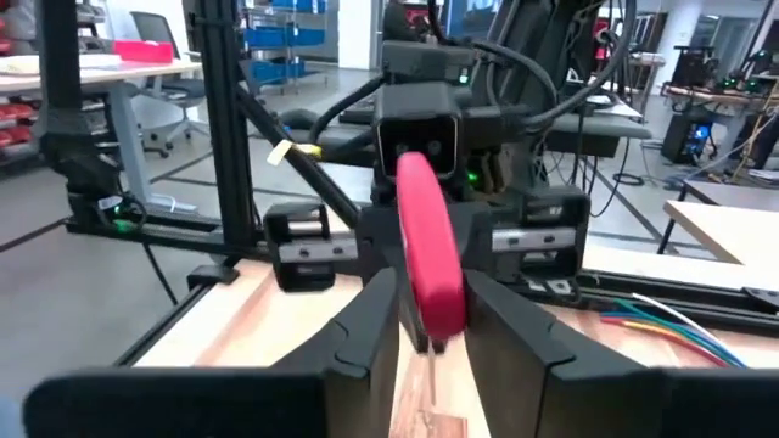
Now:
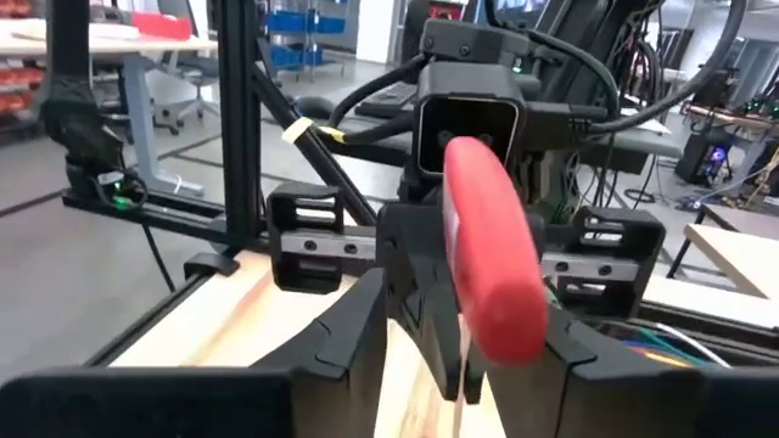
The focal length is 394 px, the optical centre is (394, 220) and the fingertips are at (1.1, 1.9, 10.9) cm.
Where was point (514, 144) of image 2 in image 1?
[458, 147]
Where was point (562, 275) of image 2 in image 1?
[515, 247]
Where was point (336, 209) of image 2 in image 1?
[322, 219]
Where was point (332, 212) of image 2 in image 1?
[319, 222]
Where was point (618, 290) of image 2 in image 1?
[567, 255]
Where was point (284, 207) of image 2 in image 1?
[278, 223]
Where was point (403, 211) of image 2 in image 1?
[376, 213]
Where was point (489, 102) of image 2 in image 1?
[431, 118]
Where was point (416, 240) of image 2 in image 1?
[389, 236]
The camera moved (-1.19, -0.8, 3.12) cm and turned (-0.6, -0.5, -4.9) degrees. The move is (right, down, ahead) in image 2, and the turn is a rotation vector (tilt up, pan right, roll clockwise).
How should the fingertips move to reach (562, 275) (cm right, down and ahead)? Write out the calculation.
Match in image 1: (515, 247)
Lens distortion: small
With the camera's turn undone = (515, 247) rotated by (0.6, 0.5, 4.9) degrees = (516, 253)
Disparity in x = 516 − 562 = -46 px
Pixels from centre = 516 − 394 = 122 px
Depth = (focal length × move right − pixels from centre × move ahead) / disparity = (394 × (-1.19) − 122 × 3.12) / (-46) = (-468.86 − 380.64) / (-46) = -849.5 / (-46) = 18.5 cm
Right of the camera = (x − centre x) × depth / focal length = (562 − 394) × 18.5 / 394 = 7.9 cm
Down from the camera = (y − centre y) × depth / focal length = (275 − 220) × 18.5 / 394 = 2.6 cm
Offset = (right, down, depth) − fingertips = (7.9, 2.6, 18.5) − (1.1, 1.9, 10.9) = (6.8, 0.7, 7.6) cm
Is that point where the fingertips would close? no
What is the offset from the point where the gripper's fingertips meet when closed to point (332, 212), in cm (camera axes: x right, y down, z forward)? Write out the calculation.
Match in image 1: (319, 222)
Lens distortion: small
With the camera's turn undone = (319, 222) rotated by (0.6, 0.5, 4.9) degrees = (323, 212)
Disparity in x = 323 − 332 = -9 px, too small to triangulate
Depth by eye ≈ 19.7 cm
Right of the camera = (x − centre x) × depth / focal length = (332 − 394) × 19.7 / 394 = -3.1 cm
Down from the camera = (y − centre y) × depth / focal length = (212 − 220) × 19.7 / 394 = -0.4 cm
Offset = (right, down, depth) − fingertips = (-3.1, -0.4, 19.7) − (1.1, 1.9, 10.9) = (-4.2, -2.3, 8.8) cm
Is that point where the fingertips would close? no
